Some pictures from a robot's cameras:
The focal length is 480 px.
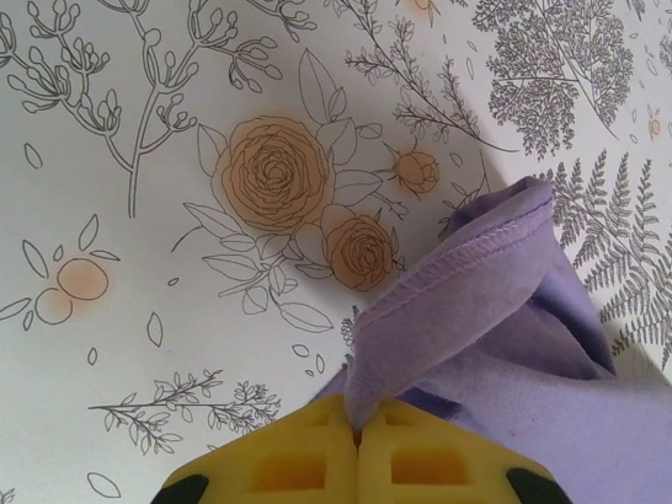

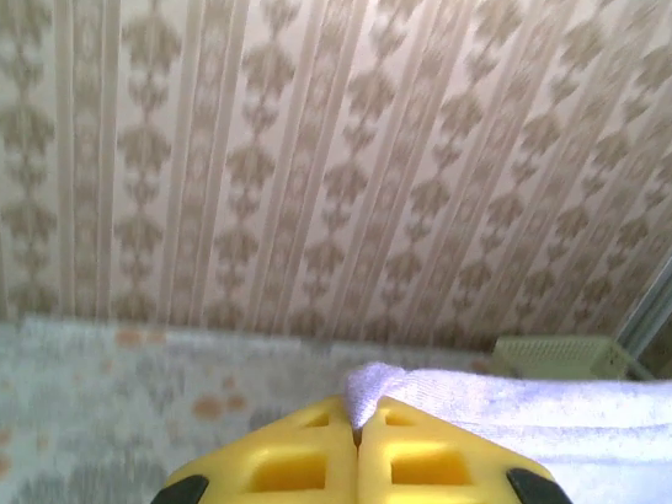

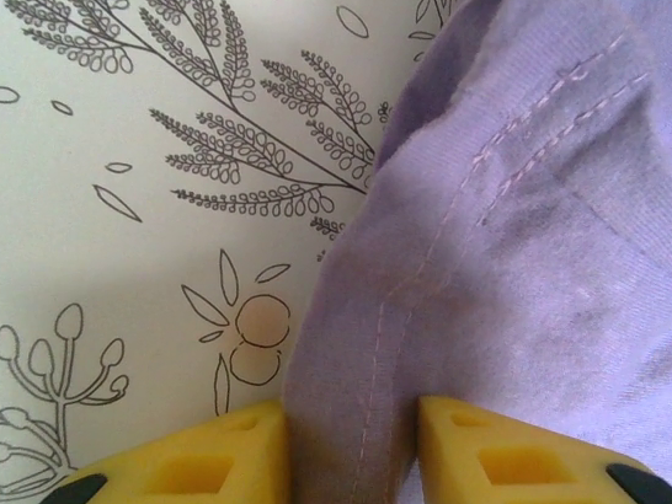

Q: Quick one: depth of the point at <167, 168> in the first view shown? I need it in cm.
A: 14.4 cm
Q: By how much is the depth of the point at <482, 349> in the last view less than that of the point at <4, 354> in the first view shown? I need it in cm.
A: 3.8 cm
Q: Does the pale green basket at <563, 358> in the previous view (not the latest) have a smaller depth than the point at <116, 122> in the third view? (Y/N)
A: N
